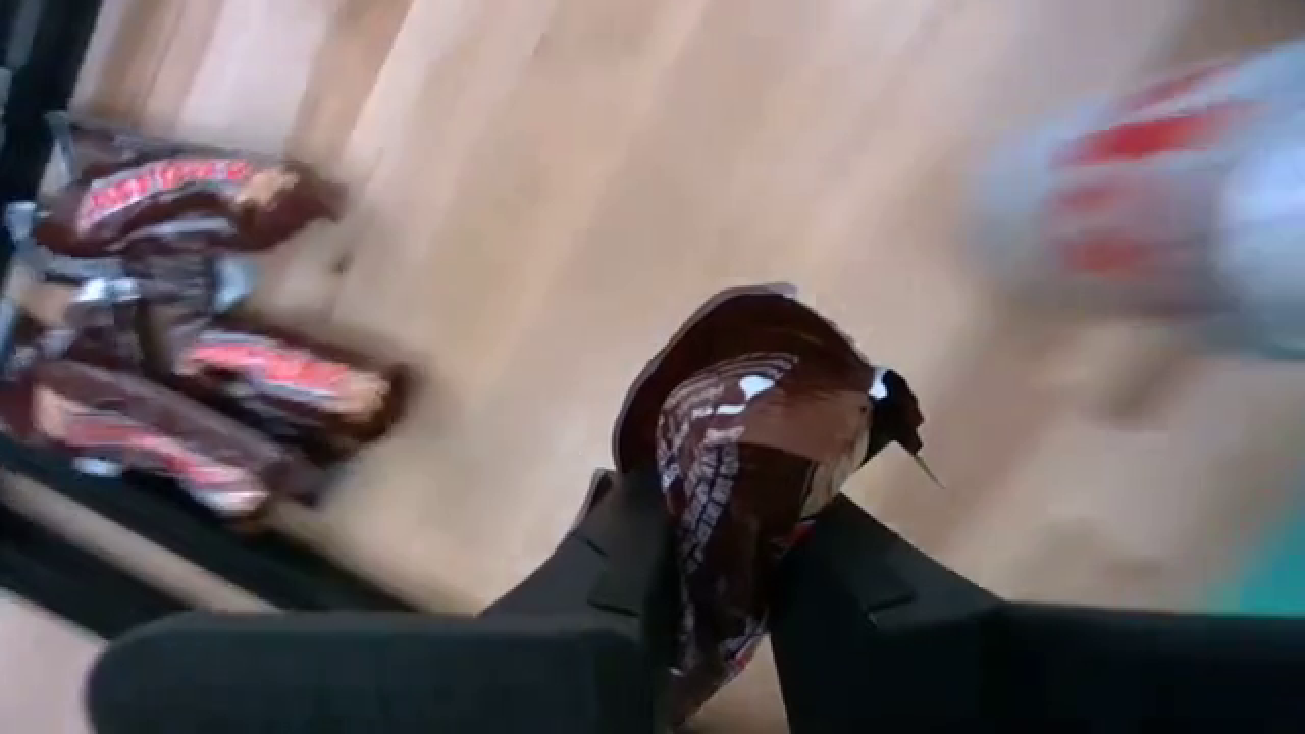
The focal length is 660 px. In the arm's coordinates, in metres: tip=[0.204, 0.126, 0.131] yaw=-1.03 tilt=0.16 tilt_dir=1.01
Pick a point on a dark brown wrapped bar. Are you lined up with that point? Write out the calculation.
Dark brown wrapped bar: pixel (753, 459)
Where the gripper would land: (717, 487)
Offset right in the image ≈ 0.003 m
Offset up in the image ≈ 0.017 m
Image right, in the arm's axes = (cos(yaw), sin(yaw)) = (cos(-1.03), sin(-1.03)) = (0.515, -0.857)
Image up, in the arm's axes = (-sin(yaw), cos(yaw)) = (0.857, 0.515)
Move = offset right × image right + offset up × image up = 0.003 × (0.515, -0.857) + 0.017 × (0.857, 0.515) = (0.016, 0.006) m
Goal = tip + move = (0.204, 0.126) + (0.016, 0.006) = (0.220, 0.132) m
Distance to move = √(0.016² + 0.006²) = 0.017 m
Lined up (within 0.02 m)? 0.017 < 0.02, so yes
